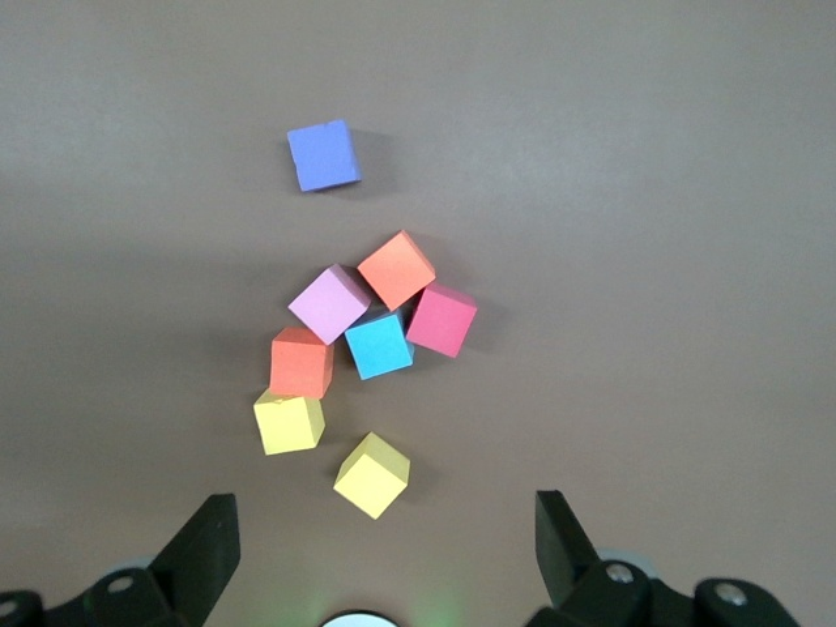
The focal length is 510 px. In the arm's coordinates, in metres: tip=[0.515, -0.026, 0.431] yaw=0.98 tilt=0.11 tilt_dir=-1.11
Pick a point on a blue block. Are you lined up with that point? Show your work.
Blue block: at (320, 149)
Where the gripper would land: (425, 298)
Gap right in the picture ≈ -0.104 m
Gap up in the picture ≈ 0.151 m
Picture right, in the arm's axes = (cos(yaw), sin(yaw)) = (cos(0.98), sin(0.98)) = (0.557, 0.830)
Picture up, in the arm's axes = (-sin(yaw), cos(yaw)) = (-0.830, 0.557)
Move = gap right × picture right + gap up × picture up = -0.104 × (0.557, 0.830) + 0.151 × (-0.830, 0.557) = (-0.183, -0.002) m
Goal = tip + move = (0.515, -0.026) + (-0.183, -0.002) = (0.332, -0.028) m
Length of the move = √((-0.183)² + (-0.002)²) = 0.183 m
Lined up (within 0.02 m)? 0.183 ≥ 0.02, so no
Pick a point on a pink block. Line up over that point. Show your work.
Pink block: at (446, 312)
Where the gripper would land: (425, 298)
Gap right in the picture ≈ 0.021 m
Gap up in the picture ≈ -0.016 m
Picture right, in the arm's axes = (cos(yaw), sin(yaw)) = (cos(0.98), sin(0.98)) = (0.557, 0.830)
Picture up, in the arm's axes = (-sin(yaw), cos(yaw)) = (-0.830, 0.557)
Move = gap right × picture right + gap up × picture up = 0.021 × (0.557, 0.830) + (-0.016) × (-0.830, 0.557) = (0.025, 0.009) m
Goal = tip + move = (0.515, -0.026) + (0.025, 0.009) = (0.540, -0.017) m
Length of the move = √(0.025² + 0.009²) = 0.027 m
Lined up to begin with (within 0.02 m)? 0.027 ≥ 0.02, so no
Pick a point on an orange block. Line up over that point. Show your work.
Orange block: at (303, 359)
Where the gripper would land: (425, 298)
Gap right in the picture ≈ -0.133 m
Gap up in the picture ≈ -0.067 m
Picture right, in the arm's axes = (cos(yaw), sin(yaw)) = (cos(0.98), sin(0.98)) = (0.557, 0.830)
Picture up, in the arm's axes = (-sin(yaw), cos(yaw)) = (-0.830, 0.557)
Move = gap right × picture right + gap up × picture up = -0.133 × (0.557, 0.830) + (-0.067) × (-0.830, 0.557) = (-0.018, -0.148) m
Goal = tip + move = (0.515, -0.026) + (-0.018, -0.148) = (0.497, -0.174) m
Length of the move = √((-0.018)² + (-0.148)²) = 0.149 m
Lined up to begin with (within 0.02 m)? 0.149 ≥ 0.02, so no
